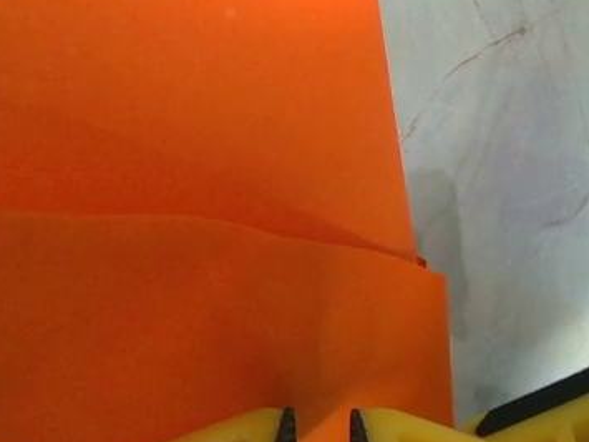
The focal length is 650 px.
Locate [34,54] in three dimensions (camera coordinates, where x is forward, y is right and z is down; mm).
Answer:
(62, -25, -16)

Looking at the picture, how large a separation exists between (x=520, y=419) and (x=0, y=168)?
97 millimetres

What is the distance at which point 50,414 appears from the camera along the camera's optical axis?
7.0 centimetres

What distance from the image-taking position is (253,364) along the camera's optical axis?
0.086 meters

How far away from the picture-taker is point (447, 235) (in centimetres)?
11.8

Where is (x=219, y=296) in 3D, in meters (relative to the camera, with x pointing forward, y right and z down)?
(0.080, -0.009, 0.009)

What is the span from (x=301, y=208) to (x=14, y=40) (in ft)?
0.136

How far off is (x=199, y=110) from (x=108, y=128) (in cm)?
1.1

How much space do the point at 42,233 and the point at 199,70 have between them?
0.025 m

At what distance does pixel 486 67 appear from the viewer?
11.5 centimetres

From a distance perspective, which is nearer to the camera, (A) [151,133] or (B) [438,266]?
(A) [151,133]

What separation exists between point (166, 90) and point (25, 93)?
0.015 meters

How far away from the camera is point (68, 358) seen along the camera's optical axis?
0.229 feet

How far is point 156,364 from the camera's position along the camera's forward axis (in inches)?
3.03

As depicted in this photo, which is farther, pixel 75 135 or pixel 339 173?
pixel 339 173

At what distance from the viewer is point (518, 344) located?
0.147 metres

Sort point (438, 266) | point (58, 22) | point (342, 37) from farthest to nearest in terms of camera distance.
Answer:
point (438, 266)
point (342, 37)
point (58, 22)

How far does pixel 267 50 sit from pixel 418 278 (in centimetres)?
4.9

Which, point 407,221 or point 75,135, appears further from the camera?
point 407,221

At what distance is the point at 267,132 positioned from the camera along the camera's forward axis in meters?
0.082

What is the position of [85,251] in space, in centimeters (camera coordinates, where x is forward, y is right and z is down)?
(6.8, -2.2, 0.3)

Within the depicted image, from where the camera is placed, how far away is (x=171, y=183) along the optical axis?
0.245ft

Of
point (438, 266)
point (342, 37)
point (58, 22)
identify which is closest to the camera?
point (58, 22)
